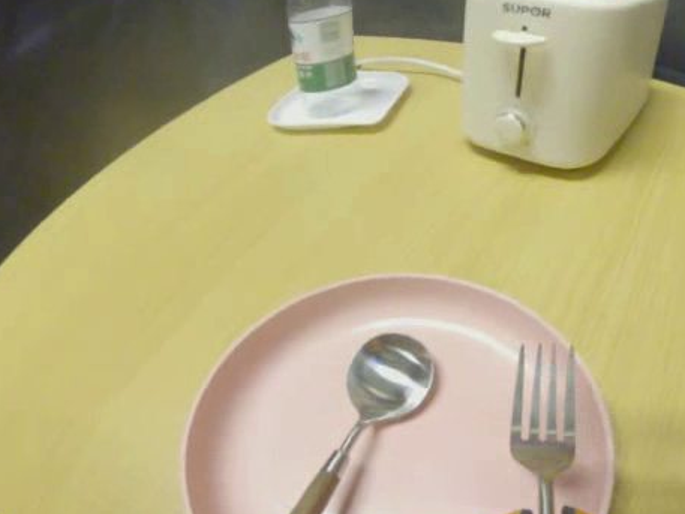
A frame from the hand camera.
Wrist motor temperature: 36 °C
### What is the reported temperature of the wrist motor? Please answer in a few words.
36 °C

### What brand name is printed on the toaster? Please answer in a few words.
SUPOR

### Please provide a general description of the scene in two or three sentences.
A spoon and a fork appear over a round plate on a table with a curved edge. Farther back, a bottle stands on a small white dish, and a toaster is positioned to its right.

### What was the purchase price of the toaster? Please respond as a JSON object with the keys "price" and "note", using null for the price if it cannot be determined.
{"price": null, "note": "The purchase price of the toaster cannot be determined from the photo."}

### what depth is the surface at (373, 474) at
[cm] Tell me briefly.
Depth: 22.0 centimetres.

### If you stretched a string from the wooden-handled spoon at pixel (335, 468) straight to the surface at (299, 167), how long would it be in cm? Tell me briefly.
About 31.7 centimetres.

